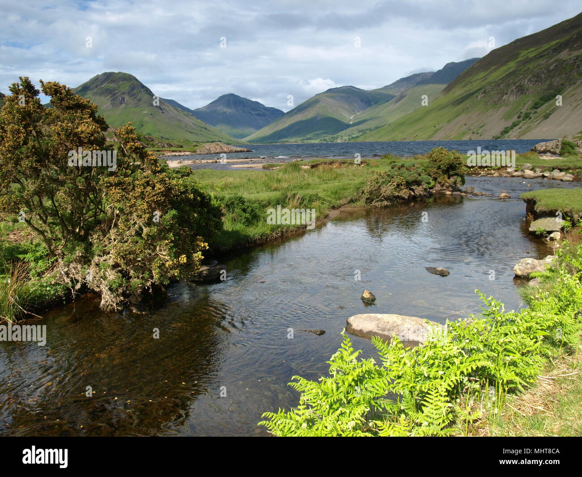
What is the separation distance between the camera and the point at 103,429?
30.5 feet

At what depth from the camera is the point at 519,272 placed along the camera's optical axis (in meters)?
18.9

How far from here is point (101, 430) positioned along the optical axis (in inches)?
365

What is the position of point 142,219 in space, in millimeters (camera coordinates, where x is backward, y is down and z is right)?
(-15211, -759, -5989)

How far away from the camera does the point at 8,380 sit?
1134cm

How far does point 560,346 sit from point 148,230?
46.0 ft

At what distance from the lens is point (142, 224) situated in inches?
614

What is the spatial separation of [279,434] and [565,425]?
4421 millimetres

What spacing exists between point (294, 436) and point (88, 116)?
15352 mm

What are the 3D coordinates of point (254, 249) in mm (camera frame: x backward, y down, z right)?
(-26766, 795, -2591)

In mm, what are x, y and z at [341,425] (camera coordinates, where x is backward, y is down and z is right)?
(-5703, 2824, 762)

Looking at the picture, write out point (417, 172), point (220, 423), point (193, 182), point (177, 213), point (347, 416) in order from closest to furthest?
point (347, 416) → point (220, 423) → point (177, 213) → point (193, 182) → point (417, 172)

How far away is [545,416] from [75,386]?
1162 cm

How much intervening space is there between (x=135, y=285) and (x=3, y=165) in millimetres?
6573

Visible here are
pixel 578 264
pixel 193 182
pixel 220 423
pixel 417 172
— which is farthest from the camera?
pixel 417 172

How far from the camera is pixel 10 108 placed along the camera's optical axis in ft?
46.7

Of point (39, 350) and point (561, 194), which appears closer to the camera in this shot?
point (39, 350)

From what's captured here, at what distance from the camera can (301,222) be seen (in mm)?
33375

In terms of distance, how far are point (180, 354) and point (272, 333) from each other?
348 cm

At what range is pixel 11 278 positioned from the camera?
51.5 feet

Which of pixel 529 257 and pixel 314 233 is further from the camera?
pixel 314 233

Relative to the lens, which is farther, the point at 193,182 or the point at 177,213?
the point at 193,182

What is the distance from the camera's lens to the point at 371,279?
19938 mm
